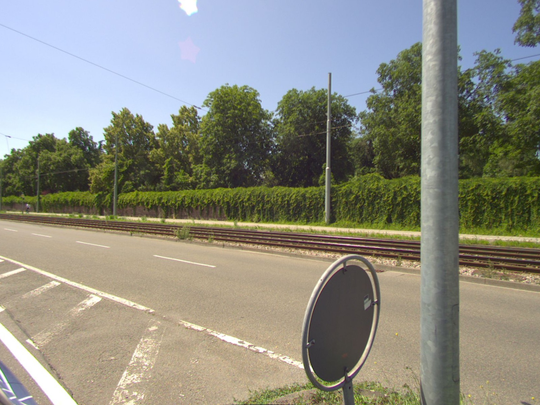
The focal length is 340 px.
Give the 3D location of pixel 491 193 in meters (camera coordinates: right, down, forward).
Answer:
(11.41, -0.47, 17.55)

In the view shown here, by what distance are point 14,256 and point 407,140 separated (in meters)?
25.1

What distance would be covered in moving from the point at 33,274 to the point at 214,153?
2967cm

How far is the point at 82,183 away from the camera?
67071 mm

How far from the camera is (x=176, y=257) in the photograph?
33.4 ft

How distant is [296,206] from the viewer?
25.4 m

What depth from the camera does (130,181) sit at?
45.6m

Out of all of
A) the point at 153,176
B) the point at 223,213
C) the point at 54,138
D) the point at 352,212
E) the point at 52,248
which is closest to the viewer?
the point at 52,248

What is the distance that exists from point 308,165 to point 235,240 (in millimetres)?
20865

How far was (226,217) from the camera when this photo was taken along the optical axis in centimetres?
3039

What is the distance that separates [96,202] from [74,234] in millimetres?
32038

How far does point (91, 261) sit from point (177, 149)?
3963cm

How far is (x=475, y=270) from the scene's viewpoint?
27.7 ft

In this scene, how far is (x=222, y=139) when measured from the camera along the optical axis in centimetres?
3663

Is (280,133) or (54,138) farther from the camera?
(54,138)

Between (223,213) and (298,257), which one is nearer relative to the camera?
(298,257)

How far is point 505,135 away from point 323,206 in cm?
1245

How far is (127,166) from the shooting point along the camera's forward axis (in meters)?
45.9

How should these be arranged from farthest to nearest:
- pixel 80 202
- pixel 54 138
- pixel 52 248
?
pixel 54 138 → pixel 80 202 → pixel 52 248

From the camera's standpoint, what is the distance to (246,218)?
2897 centimetres

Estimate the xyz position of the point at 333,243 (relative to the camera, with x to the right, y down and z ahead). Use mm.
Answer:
(2834, 1798, 15061)

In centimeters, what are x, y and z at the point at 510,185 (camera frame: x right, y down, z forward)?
(1207, -85, 1709)

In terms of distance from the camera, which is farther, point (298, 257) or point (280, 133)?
point (280, 133)
